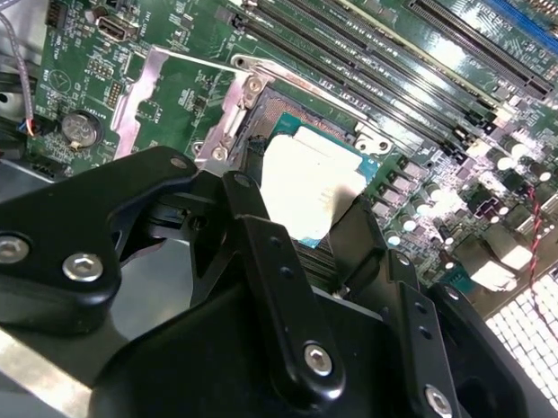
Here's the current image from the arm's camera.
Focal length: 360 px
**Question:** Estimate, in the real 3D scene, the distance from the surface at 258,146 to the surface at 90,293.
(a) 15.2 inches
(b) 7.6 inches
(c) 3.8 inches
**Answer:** c

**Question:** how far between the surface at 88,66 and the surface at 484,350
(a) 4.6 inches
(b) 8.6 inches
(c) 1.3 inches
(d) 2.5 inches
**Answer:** b

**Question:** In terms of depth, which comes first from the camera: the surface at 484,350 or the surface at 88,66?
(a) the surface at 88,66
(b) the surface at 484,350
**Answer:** b

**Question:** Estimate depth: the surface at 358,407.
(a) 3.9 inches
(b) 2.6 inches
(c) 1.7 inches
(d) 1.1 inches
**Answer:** b

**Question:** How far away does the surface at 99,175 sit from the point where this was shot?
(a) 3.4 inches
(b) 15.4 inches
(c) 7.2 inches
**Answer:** a

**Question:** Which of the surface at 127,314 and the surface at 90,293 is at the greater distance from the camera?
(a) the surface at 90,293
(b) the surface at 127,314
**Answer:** b

